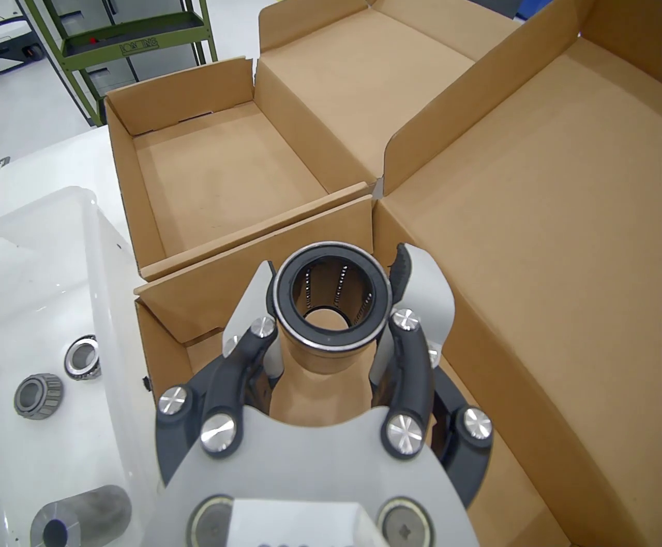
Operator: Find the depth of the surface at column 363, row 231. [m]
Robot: 0.232
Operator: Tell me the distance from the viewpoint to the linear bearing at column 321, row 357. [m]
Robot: 0.095
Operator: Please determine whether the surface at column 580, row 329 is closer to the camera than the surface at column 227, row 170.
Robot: yep
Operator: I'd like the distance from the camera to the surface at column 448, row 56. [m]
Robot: 0.287
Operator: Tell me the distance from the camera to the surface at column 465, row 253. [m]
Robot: 0.173
